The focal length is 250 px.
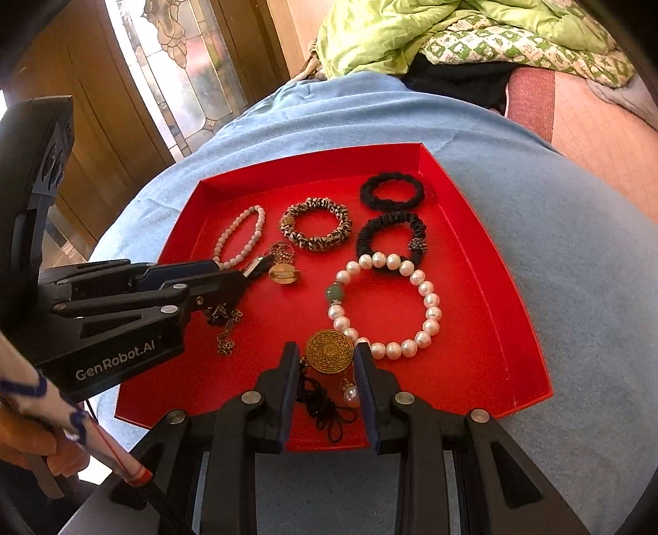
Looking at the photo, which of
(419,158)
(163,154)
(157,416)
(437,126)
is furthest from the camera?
(163,154)

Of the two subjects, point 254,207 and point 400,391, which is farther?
point 254,207

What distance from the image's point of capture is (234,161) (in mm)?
306

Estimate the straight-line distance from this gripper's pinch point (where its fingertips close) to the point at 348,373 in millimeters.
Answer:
18

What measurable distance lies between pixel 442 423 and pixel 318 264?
137 millimetres

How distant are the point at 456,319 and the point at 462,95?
524 millimetres

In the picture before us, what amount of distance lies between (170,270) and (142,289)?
0.074 ft

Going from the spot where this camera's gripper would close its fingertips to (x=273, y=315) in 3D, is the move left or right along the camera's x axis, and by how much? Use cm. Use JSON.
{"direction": "left", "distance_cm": 3.5}

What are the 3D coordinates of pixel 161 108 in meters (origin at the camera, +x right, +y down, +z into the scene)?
(-0.539, -0.576, 0.547)

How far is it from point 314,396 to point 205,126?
964 millimetres

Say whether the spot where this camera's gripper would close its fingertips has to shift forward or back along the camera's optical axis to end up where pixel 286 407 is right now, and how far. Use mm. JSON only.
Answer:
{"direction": "back", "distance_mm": 52}

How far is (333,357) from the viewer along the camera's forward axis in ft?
0.40

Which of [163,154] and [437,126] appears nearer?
[437,126]

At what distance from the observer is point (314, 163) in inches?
9.05

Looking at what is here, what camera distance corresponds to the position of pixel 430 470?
46 millimetres

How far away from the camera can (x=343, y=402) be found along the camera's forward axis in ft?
0.40

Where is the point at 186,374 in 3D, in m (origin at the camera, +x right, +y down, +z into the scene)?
(-0.095, 0.062, 0.146)

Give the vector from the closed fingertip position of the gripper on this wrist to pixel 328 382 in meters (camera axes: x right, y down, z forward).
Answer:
(0.001, 0.017, 0.001)

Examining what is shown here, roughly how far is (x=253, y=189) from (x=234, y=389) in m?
0.20

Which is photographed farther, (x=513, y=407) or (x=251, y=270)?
(x=251, y=270)

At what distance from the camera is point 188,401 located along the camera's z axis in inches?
5.31

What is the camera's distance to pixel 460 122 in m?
0.31

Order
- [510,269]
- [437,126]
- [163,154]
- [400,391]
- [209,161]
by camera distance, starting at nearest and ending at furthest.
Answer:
[400,391], [510,269], [437,126], [209,161], [163,154]

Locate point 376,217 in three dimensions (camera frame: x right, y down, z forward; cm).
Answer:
(4.3, -5.5, 20.1)

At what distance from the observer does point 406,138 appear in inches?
11.26

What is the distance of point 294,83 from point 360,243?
61.3 centimetres

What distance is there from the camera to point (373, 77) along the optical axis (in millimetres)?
400
